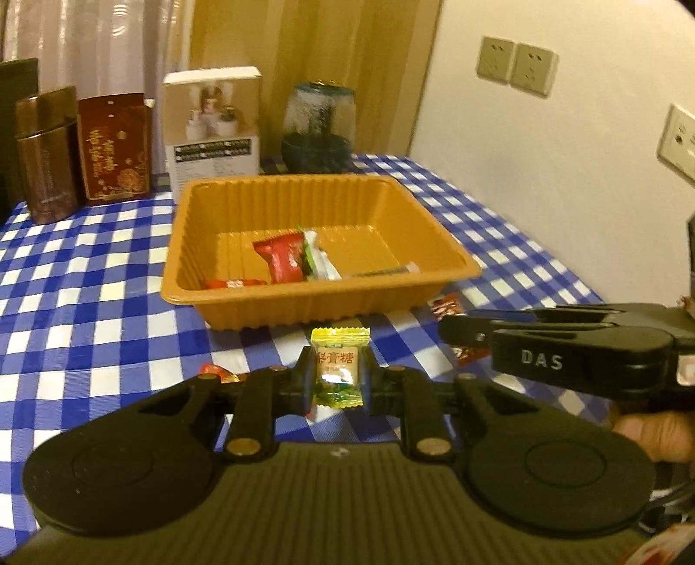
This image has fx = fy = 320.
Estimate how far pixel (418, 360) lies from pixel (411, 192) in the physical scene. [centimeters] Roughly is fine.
39cm.
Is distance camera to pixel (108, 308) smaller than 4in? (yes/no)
No.
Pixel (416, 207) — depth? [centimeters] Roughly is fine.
37cm.
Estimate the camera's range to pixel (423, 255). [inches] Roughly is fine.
14in.
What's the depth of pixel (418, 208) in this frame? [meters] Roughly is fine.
0.37m.
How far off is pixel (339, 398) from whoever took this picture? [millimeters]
139mm.
